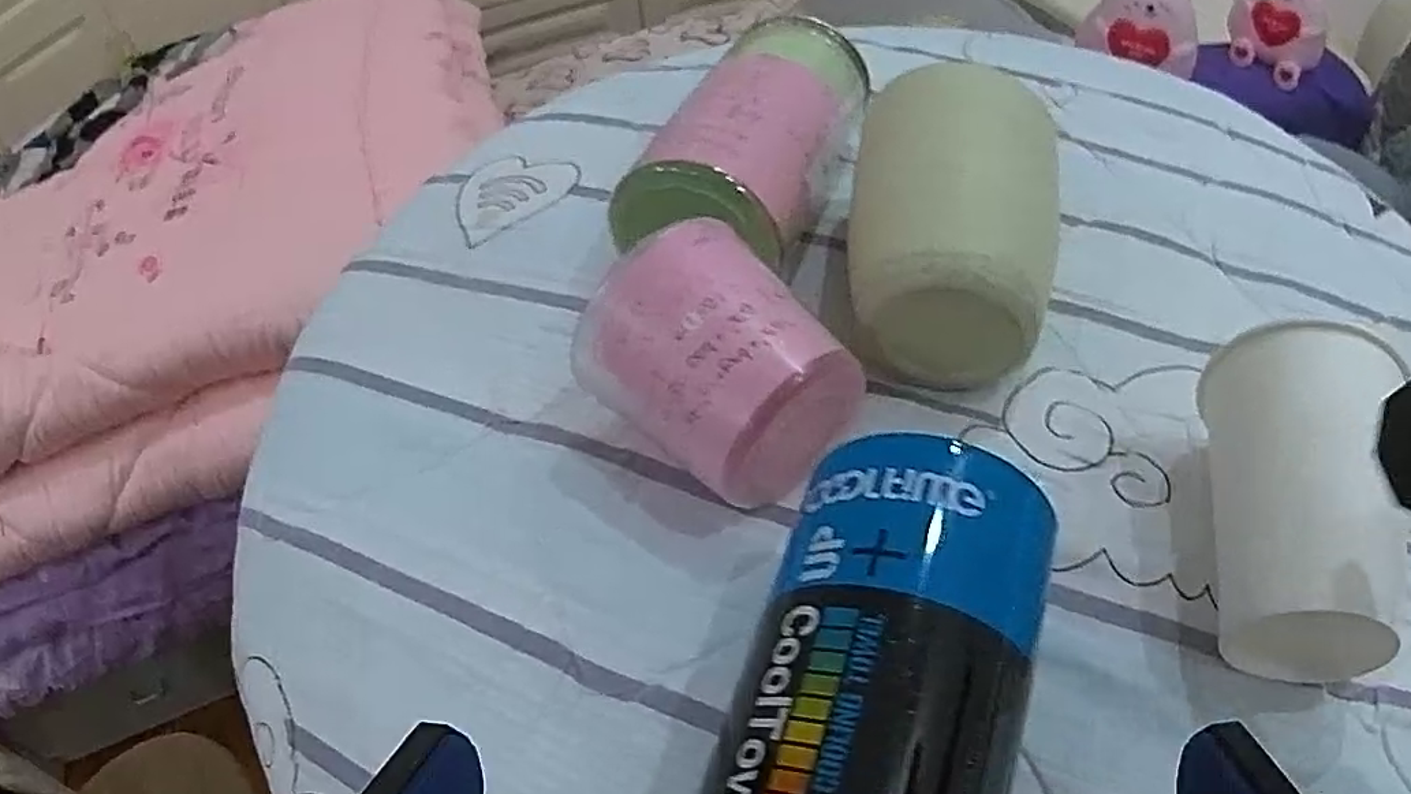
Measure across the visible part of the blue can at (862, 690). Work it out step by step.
Physical size ≈ 5.8 cm
Endpoints: (749, 664), (1022, 728)
Apparent size = √((1022 - 749)² + (728 - 664)²) = 280 px
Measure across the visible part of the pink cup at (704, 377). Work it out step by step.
Physical size ≈ 5.8 cm
Endpoints: (653, 439), (783, 284)
Apparent size = √((783 - 653)² + (439 - 284)²) = 202 px
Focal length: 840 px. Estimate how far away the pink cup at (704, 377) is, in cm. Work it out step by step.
Depth = focal length × physical size / apparent size = 840 × 5.8 / 202 = 24.1 cm
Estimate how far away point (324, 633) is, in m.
0.227
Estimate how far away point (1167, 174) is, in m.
0.366
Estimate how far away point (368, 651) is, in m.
0.224
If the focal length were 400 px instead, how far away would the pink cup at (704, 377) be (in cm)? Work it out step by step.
Depth = focal length × physical size / apparent size = 400 × 5.8 / 202 = 11.5 cm
